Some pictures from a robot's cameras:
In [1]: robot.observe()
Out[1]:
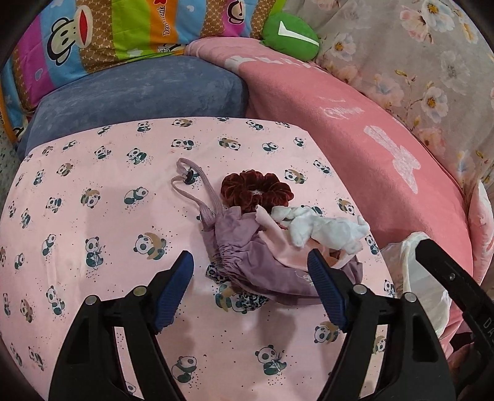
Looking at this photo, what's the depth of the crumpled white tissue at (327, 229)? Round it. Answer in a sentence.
In this image, the depth of the crumpled white tissue at (327, 229) is roughly 6 inches.

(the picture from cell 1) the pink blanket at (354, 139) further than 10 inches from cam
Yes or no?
Yes

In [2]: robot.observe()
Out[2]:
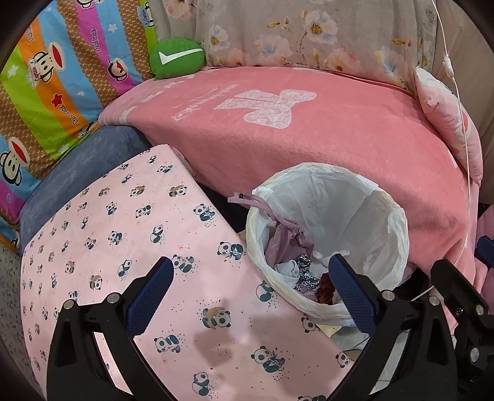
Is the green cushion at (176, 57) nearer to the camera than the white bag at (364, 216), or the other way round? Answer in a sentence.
Between the white bag at (364, 216) and the green cushion at (176, 57), the one more in the foreground is the white bag.

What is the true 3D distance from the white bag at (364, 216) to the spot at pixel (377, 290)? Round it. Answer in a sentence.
The straight-line distance between the white bag at (364, 216) and the spot at pixel (377, 290) is 11 inches.

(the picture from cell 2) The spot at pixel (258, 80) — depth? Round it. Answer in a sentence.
The spot at pixel (258, 80) is at a depth of 24 inches.

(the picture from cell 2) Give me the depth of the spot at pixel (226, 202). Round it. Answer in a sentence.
The distance from the camera to the spot at pixel (226, 202) is 22 inches.

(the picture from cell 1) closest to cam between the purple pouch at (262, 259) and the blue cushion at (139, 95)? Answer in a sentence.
Looking at the purple pouch at (262, 259) and the blue cushion at (139, 95), the camera sits closer to the purple pouch.

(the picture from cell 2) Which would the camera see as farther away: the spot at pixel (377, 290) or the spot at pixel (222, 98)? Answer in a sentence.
Checking the spot at pixel (377, 290) against the spot at pixel (222, 98), the farther from the camera turns out to be the spot at pixel (222, 98).

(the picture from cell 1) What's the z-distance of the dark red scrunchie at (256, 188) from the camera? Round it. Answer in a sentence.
Seen from the camera, the dark red scrunchie at (256, 188) lies at a depth of 9 inches.

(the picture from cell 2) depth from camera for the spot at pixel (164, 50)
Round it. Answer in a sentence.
The depth of the spot at pixel (164, 50) is 30 inches.

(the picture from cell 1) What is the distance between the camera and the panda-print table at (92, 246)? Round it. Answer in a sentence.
Looking through the camera, the panda-print table at (92, 246) is about 6 inches away.

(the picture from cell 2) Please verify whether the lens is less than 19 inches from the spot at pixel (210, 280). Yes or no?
Yes

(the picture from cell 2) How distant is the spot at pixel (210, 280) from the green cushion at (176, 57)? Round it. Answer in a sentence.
Taking depth into account, the green cushion at (176, 57) and the spot at pixel (210, 280) are 47 inches apart.

